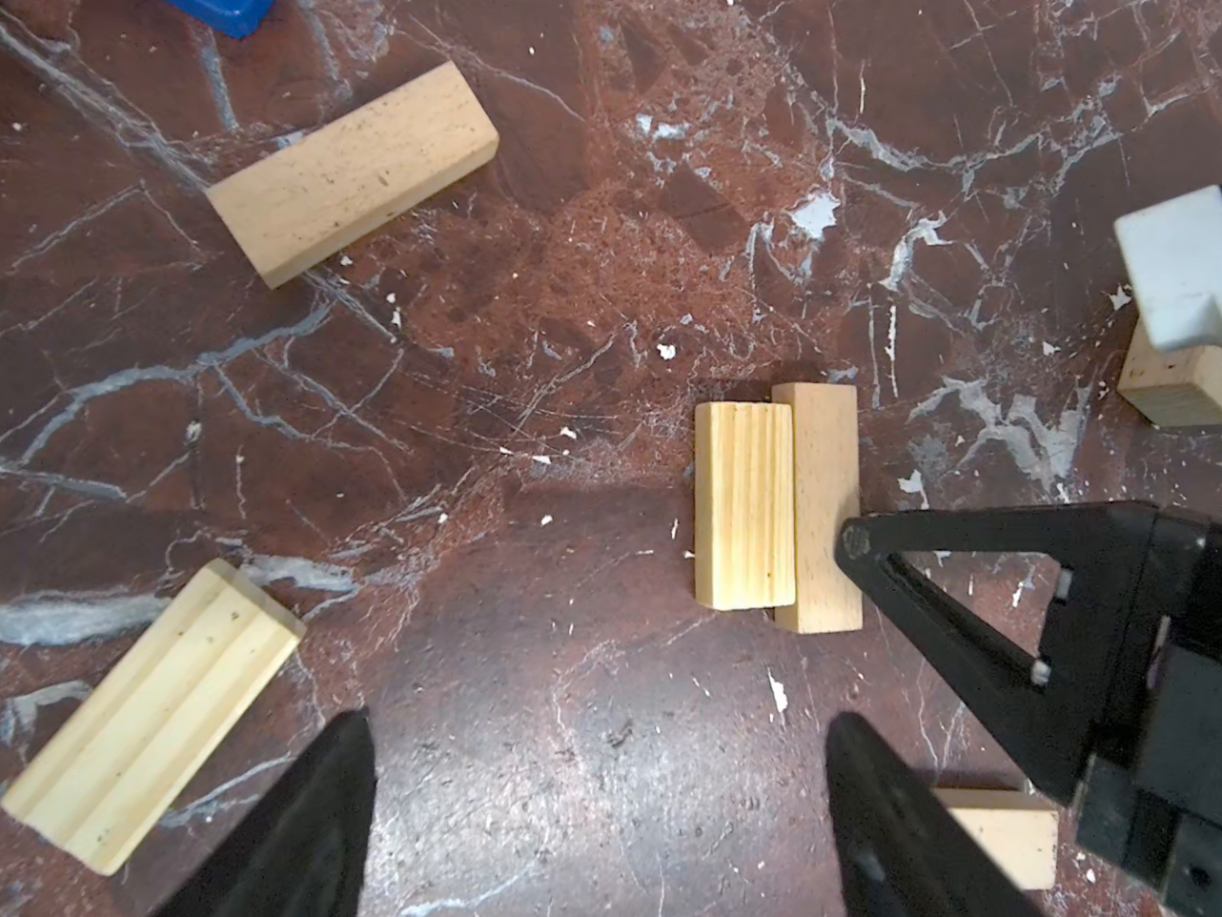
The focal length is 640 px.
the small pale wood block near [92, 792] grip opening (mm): 29
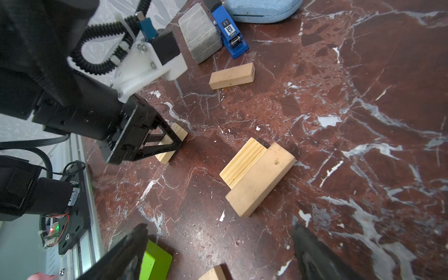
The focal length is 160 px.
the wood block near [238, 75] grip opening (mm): 28
